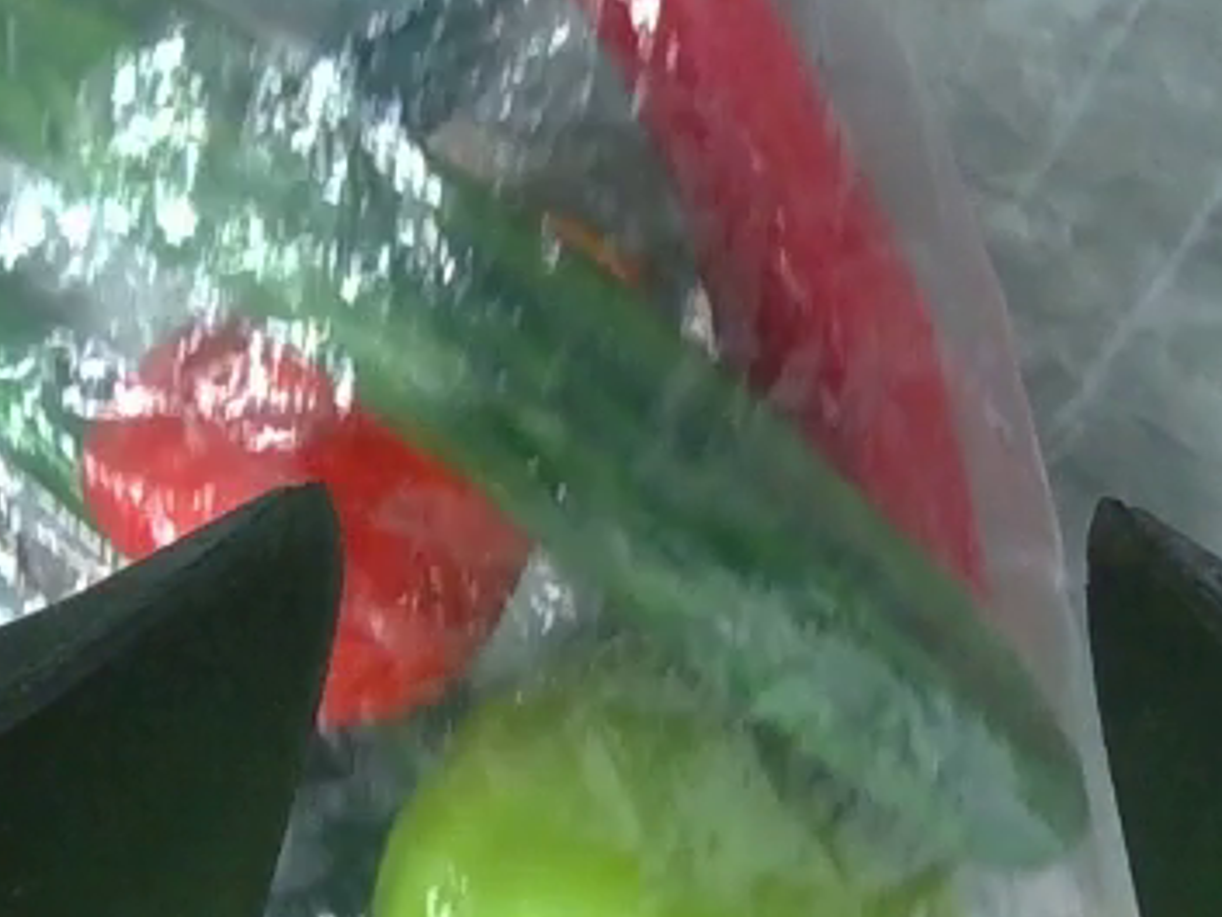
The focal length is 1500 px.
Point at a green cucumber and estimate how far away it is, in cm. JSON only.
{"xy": [515, 362], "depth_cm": 17.6}
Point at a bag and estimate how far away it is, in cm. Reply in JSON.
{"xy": [109, 64], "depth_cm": 18.4}
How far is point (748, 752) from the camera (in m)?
0.182
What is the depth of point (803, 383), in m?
0.184
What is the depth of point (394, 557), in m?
0.188
